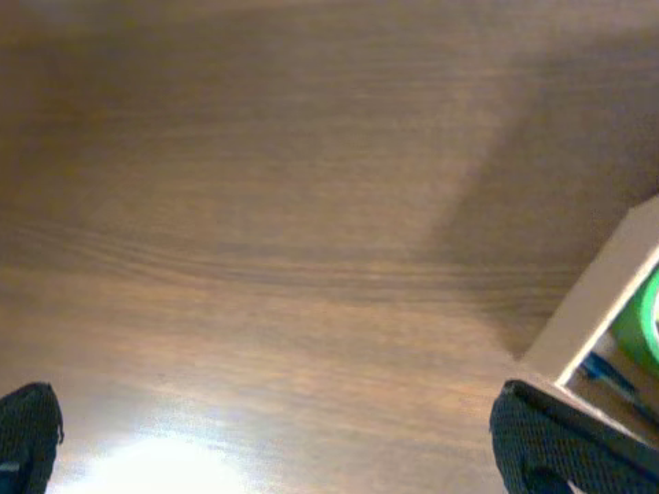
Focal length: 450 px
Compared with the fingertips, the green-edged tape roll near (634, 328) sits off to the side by 21.4 cm right.
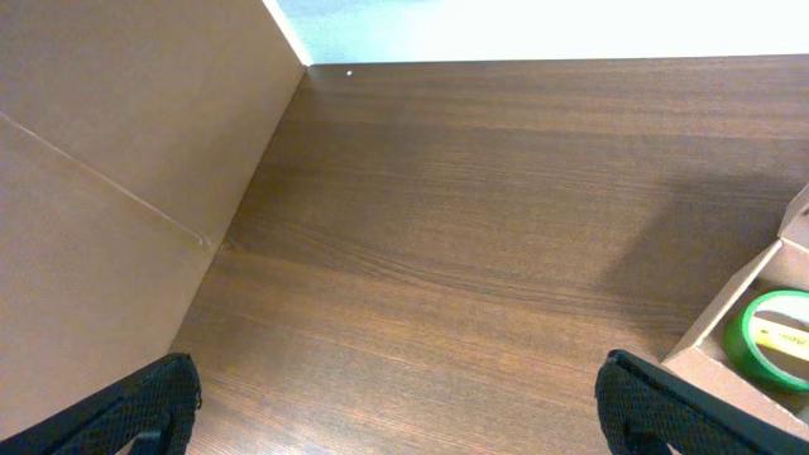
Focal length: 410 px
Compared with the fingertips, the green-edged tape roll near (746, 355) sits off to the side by 32.8 cm right.
